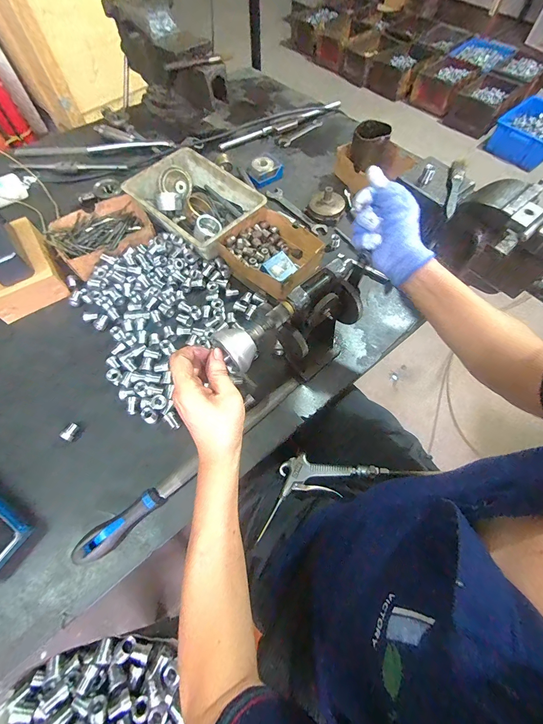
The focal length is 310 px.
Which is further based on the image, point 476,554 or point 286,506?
point 286,506

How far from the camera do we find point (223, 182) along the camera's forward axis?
2.103 ft

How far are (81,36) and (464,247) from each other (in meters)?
2.121

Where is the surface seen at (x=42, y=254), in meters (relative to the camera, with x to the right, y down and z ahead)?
(-0.410, -0.193, 0.553)

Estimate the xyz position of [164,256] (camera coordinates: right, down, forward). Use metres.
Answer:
(-0.202, -0.199, 0.584)

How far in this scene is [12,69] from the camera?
1570mm

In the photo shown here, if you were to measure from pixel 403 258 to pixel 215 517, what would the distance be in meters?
0.362

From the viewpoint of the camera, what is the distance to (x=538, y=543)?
17.4 cm

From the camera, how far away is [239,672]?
245mm

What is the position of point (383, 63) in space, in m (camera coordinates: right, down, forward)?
(0.757, -2.018, 2.082)

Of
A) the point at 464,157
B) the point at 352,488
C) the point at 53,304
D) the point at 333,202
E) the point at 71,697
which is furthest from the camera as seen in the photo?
the point at 464,157

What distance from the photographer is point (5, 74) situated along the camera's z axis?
1.562 metres

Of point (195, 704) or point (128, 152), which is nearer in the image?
point (195, 704)

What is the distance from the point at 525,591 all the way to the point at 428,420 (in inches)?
39.66

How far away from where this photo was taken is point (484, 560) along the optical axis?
0.166 meters

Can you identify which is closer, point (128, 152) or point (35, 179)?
point (35, 179)

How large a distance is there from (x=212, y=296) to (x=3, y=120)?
6.710 ft

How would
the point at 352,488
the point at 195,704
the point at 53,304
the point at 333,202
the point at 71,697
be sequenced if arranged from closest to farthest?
the point at 195,704 < the point at 71,697 < the point at 352,488 < the point at 53,304 < the point at 333,202

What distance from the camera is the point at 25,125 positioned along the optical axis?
67.54 inches

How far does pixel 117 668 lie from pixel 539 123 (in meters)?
2.791

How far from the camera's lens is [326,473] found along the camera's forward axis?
526 millimetres

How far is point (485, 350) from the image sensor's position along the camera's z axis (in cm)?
37.8

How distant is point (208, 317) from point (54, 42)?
6.252 ft
